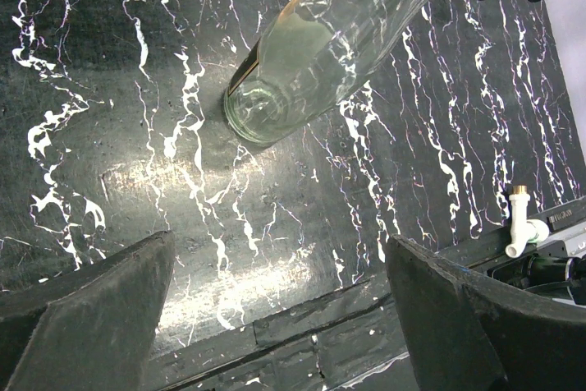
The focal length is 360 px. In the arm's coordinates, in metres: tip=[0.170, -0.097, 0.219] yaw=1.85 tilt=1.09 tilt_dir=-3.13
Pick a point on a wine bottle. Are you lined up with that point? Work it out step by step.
Wine bottle: pixel (325, 43)
Spot straight below the gripper: (182, 245)
Offset right in the image ~ 0.052 m
Offset up in the image ~ 0.126 m
Image right, in the arm's axes = (cos(yaw), sin(yaw)) = (cos(1.85), sin(1.85)) = (-0.276, 0.961)
Image up, in the arm's axes = (-sin(yaw), cos(yaw)) = (-0.961, -0.276)
Move = offset right * image right + offset up * image up = 0.052 * (-0.276, 0.961) + 0.126 * (-0.961, -0.276) = (-0.135, 0.015) m
Target = tip + move = (0.170, -0.097) + (-0.135, 0.015) = (0.035, -0.082) m
Distance to move = sqrt((-0.135)**2 + 0.015**2) = 0.136 m
Lined up (within 0.02 m)? 0.136 >= 0.02, so no
